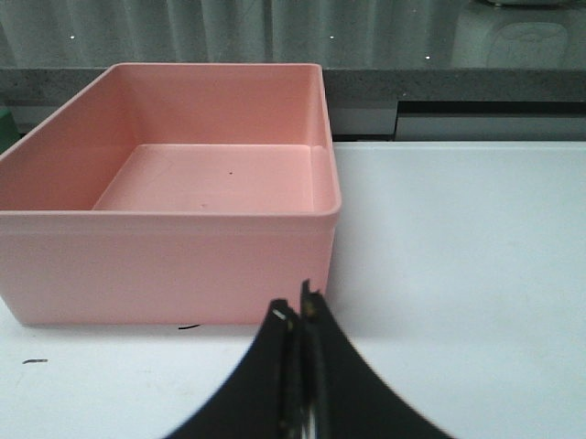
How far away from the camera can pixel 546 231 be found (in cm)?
42.5

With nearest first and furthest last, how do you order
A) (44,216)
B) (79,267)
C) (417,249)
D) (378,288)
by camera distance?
1. (44,216)
2. (79,267)
3. (378,288)
4. (417,249)

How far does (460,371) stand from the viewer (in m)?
0.298

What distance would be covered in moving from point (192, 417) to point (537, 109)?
2.062ft

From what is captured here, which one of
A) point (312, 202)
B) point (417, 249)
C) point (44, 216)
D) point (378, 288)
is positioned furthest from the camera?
point (312, 202)

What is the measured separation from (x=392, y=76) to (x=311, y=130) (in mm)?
116

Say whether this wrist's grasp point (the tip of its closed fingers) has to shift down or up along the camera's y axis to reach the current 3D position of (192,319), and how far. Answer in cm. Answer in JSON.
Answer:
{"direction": "down", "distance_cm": 4.8}

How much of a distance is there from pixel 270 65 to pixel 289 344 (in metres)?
0.473

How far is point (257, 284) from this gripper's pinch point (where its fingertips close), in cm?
18.9

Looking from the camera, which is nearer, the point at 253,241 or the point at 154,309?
the point at 253,241

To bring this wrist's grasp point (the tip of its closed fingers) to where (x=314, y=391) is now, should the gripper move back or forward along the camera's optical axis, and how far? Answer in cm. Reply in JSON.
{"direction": "back", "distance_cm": 4.0}

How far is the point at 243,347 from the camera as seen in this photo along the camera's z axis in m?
0.313

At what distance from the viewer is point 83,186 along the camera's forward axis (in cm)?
44.0

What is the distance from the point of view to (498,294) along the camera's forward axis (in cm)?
35.7

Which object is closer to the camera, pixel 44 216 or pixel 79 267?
pixel 44 216

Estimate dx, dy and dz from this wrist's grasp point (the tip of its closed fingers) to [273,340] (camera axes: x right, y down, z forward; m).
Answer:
(-0.006, -0.006, -0.026)

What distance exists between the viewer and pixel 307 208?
45.6 cm

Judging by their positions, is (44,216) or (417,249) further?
(417,249)

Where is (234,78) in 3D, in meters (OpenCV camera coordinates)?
(-0.065, -0.153, 0.529)

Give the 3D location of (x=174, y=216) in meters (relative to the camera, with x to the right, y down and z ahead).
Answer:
(-0.069, 0.004, 0.268)

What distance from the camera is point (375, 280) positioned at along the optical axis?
370 millimetres

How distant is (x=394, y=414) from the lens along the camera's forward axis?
2.60 inches

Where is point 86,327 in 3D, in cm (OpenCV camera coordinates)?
(-14.7, 8.6, 32.9)

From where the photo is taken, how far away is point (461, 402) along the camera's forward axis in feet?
0.915

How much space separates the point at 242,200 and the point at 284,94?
15.3cm

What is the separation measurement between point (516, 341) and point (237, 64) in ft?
1.298

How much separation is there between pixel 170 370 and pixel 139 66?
36.5 cm
